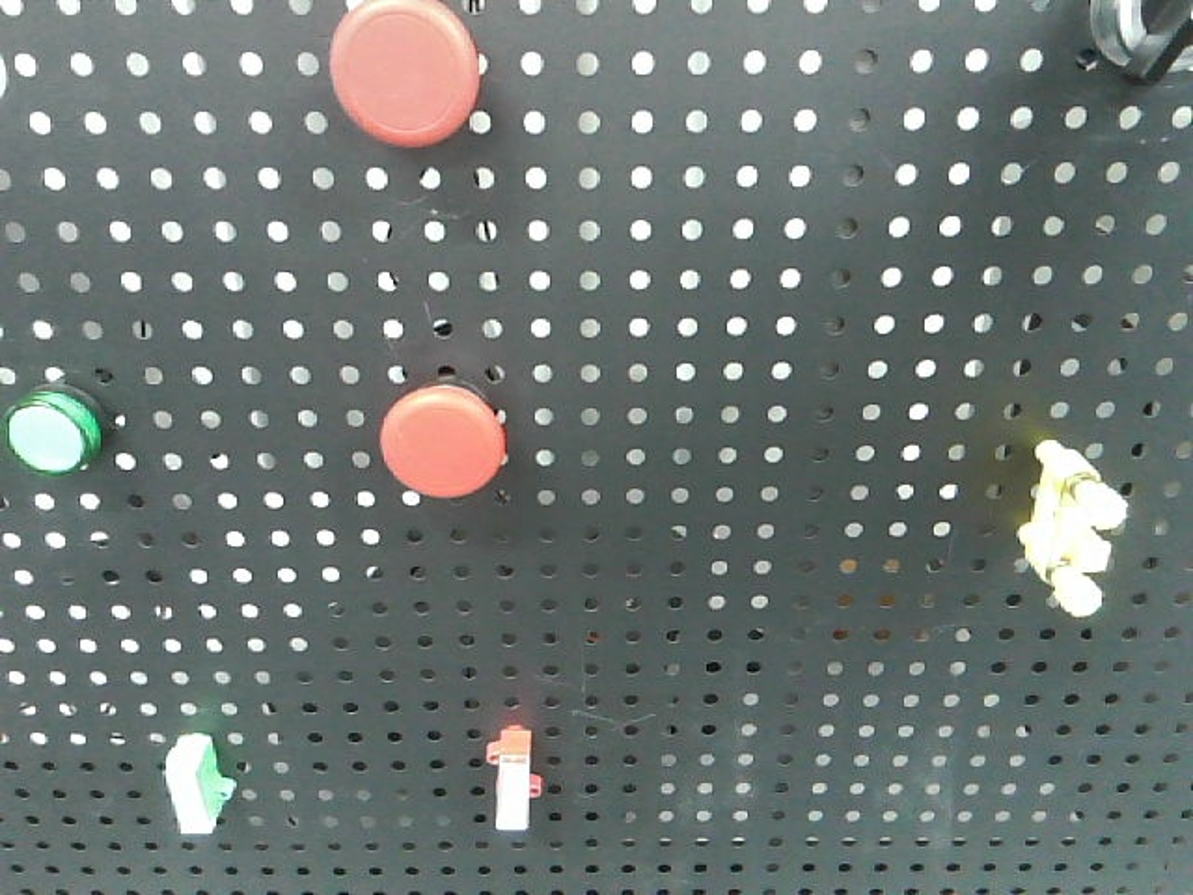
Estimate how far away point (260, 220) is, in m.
0.28
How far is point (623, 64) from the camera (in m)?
0.26
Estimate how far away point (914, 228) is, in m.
0.28
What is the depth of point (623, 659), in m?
0.36
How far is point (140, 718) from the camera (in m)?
0.37
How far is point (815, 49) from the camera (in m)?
0.26
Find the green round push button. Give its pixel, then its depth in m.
(47, 431), 0.294 m
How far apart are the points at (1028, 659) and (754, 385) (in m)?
0.17
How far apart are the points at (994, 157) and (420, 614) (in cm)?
24.8
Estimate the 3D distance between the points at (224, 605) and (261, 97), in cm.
18.2
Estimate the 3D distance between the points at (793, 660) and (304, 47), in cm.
27.2
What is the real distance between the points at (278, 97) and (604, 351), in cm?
12.2
